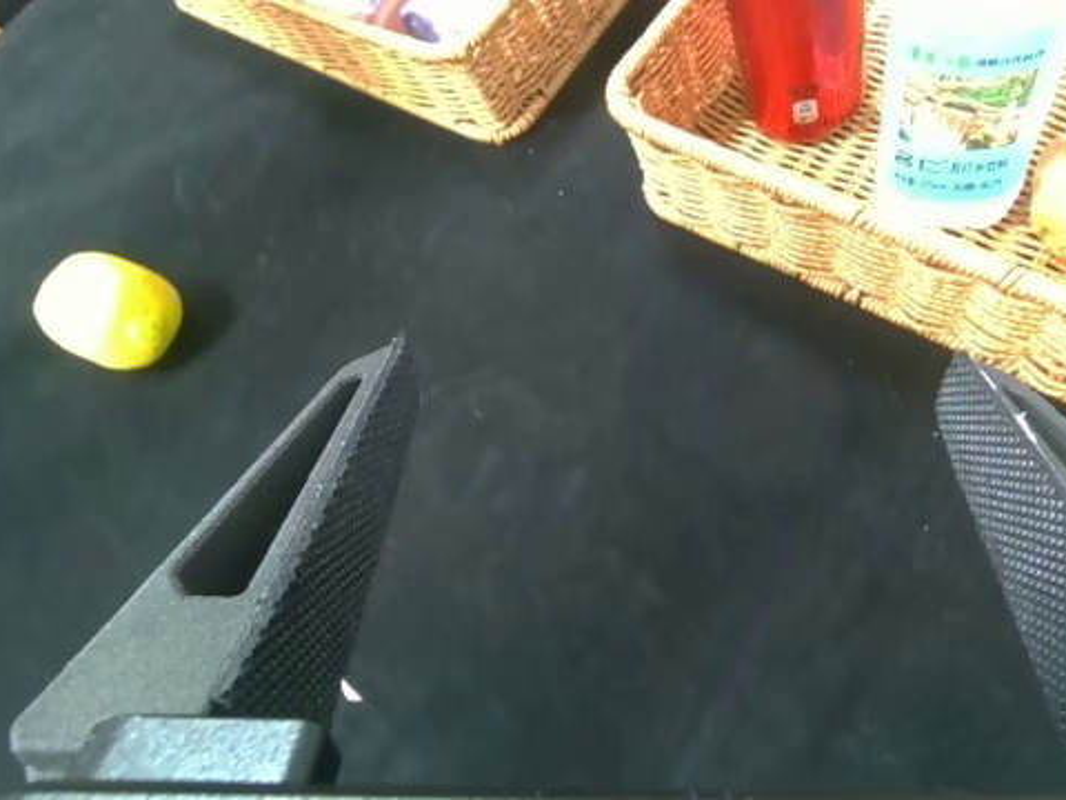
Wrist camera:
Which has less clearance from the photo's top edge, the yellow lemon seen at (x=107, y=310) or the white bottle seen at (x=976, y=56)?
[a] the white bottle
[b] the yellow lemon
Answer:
[a]
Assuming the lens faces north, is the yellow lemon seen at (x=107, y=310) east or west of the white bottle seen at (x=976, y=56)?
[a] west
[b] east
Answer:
[a]
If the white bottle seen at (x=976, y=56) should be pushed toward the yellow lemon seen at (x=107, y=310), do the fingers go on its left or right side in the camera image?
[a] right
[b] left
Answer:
[a]
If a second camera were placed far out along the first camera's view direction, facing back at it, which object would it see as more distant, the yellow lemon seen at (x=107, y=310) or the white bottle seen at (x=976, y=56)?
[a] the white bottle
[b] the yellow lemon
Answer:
[a]
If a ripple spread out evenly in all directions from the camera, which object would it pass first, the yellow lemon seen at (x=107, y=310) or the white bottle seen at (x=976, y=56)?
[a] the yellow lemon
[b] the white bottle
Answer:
[b]
